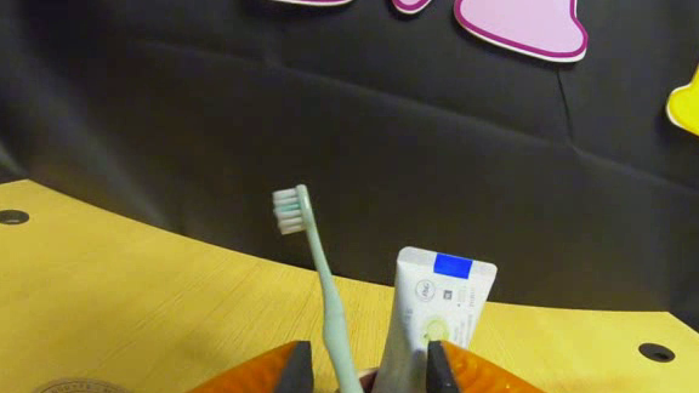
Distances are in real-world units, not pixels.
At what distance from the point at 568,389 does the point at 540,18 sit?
435 millimetres

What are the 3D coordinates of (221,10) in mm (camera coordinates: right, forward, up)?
(-141, 355, 222)

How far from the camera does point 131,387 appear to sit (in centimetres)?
20.6

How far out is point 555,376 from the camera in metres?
0.327

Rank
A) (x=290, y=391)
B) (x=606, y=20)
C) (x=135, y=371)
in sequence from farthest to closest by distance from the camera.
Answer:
(x=606, y=20), (x=135, y=371), (x=290, y=391)

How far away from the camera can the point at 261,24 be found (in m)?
0.359

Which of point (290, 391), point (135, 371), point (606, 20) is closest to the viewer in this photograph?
point (290, 391)

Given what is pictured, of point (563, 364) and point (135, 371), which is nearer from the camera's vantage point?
point (135, 371)

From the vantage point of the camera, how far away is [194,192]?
1.491ft

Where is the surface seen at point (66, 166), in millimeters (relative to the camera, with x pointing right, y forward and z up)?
(-423, 465, 42)

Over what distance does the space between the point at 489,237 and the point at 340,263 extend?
185 mm

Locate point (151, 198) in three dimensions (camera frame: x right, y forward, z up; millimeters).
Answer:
(-264, 471, -6)

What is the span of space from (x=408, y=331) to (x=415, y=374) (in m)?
0.022

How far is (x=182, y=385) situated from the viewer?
0.755 feet

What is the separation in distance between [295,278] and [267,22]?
329 mm

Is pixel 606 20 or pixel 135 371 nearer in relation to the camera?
pixel 135 371

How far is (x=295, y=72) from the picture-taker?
37.9 cm

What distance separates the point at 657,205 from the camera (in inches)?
14.94

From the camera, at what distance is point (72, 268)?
322 millimetres

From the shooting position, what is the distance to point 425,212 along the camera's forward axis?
16.84 inches

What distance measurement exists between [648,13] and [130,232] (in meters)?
0.712

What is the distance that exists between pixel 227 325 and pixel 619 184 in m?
0.455

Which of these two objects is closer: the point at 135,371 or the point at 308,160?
the point at 135,371
